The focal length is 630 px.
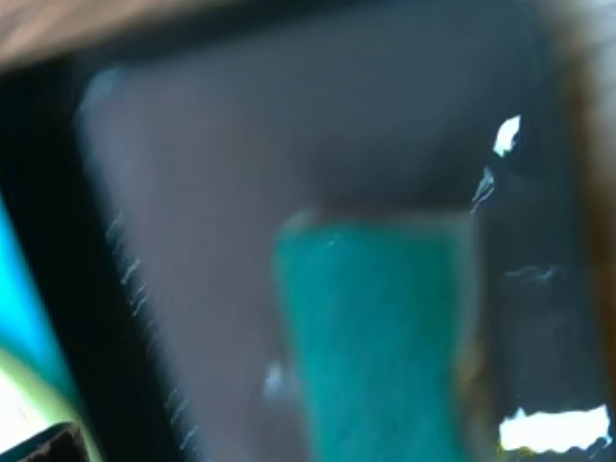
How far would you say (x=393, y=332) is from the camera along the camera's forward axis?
0.177 meters

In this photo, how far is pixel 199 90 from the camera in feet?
0.714

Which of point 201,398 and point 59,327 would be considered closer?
point 59,327

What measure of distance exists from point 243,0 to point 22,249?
0.114 meters

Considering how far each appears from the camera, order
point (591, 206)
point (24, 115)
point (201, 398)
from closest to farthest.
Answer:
point (591, 206)
point (24, 115)
point (201, 398)

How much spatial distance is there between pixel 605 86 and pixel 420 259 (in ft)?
0.218

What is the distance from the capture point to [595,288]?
175 millimetres

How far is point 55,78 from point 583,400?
210 millimetres

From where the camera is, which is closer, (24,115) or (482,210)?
(482,210)

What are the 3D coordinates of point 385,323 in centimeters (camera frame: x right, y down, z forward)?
(2.2, 2.6, 17.7)

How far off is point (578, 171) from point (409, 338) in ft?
0.218

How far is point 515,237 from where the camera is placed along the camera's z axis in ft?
0.587

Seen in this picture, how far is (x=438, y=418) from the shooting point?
0.593 feet

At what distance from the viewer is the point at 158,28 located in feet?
0.697

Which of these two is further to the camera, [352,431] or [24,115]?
[24,115]

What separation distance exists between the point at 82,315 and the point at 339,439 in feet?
0.359

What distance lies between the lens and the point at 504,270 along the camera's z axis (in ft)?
0.604

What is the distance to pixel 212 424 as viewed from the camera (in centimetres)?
27.2

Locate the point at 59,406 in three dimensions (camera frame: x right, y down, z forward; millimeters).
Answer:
(-116, 83, 315)

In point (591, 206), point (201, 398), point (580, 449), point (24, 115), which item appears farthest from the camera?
point (201, 398)

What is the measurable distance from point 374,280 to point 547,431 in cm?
8.0

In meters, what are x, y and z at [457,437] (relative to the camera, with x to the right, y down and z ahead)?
(0.044, 0.061, 0.180)

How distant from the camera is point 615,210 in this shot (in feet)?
0.542
